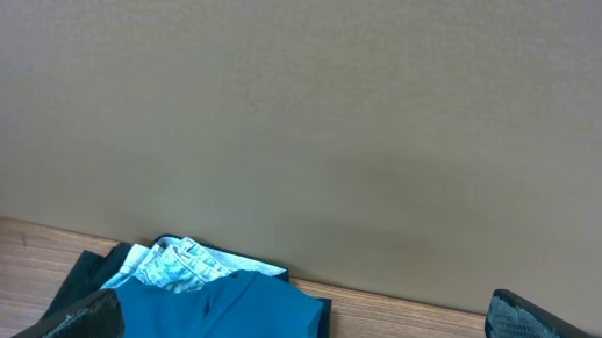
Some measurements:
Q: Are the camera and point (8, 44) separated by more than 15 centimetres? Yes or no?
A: Yes
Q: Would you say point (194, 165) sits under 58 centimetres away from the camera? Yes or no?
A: Yes
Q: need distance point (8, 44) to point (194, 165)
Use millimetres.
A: Close to 168 millimetres.
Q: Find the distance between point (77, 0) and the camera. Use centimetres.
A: Estimated at 25 centimetres.
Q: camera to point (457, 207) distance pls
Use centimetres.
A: Point (457, 207) sits about 35 centimetres away.
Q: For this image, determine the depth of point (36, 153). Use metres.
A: Roughly 0.38 metres.
